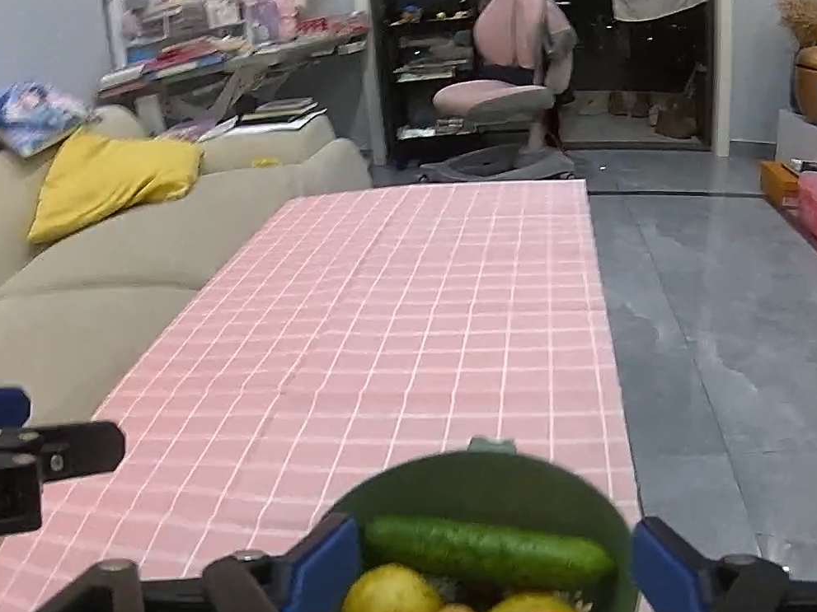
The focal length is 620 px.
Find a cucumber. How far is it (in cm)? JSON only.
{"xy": [503, 555], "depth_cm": 34.8}
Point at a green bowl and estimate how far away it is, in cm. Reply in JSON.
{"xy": [480, 485], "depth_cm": 41.1}
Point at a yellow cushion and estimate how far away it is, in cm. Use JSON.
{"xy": [100, 176], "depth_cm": 125.4}
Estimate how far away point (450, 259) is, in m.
0.88
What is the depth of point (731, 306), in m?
1.56
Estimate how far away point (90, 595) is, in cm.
7.2
